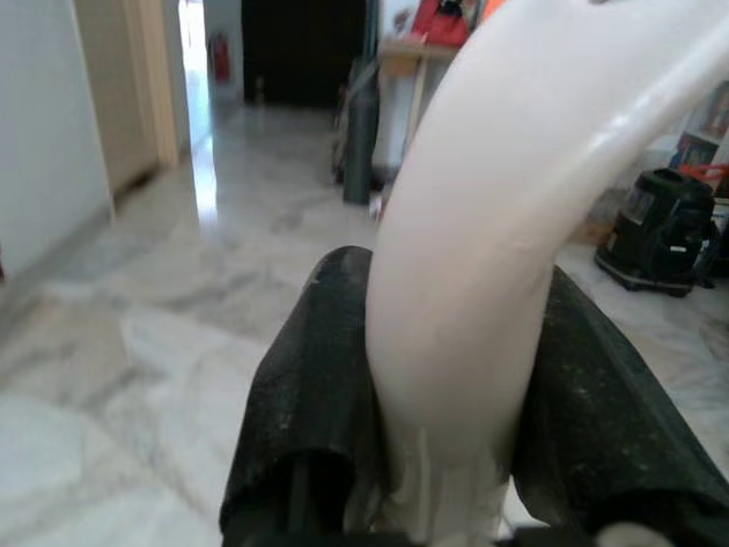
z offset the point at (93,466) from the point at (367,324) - 801 millimetres
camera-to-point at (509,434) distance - 63 millimetres
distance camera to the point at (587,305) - 67 millimetres
